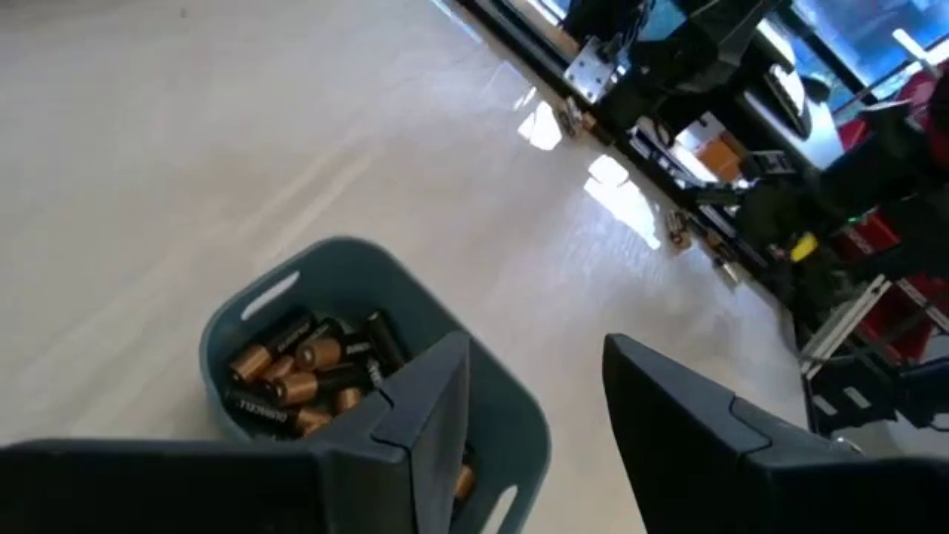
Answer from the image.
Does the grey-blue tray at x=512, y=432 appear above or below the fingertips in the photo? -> below
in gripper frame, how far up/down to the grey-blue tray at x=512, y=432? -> 0.109 m down
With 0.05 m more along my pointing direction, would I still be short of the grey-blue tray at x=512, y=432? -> yes
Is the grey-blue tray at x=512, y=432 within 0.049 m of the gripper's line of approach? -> no
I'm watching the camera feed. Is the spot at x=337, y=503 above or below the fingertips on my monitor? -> below
